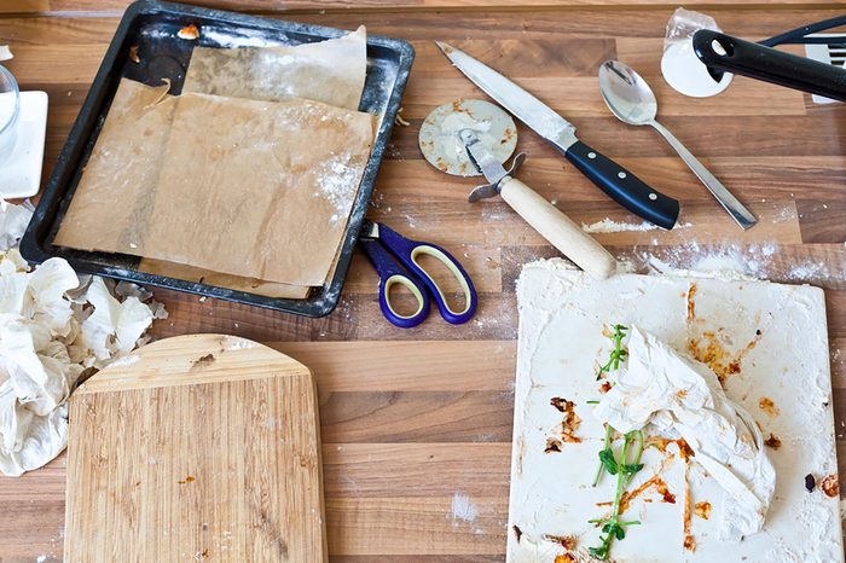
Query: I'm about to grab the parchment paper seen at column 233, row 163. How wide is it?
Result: Around 1.0ft, I'd say.
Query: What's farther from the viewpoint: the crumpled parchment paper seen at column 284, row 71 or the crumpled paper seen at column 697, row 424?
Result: The crumpled parchment paper.
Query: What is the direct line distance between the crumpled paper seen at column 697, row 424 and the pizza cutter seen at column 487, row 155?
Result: Straight line: 1.0ft.
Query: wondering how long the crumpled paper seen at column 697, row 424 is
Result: My estimate is 0.6ft.
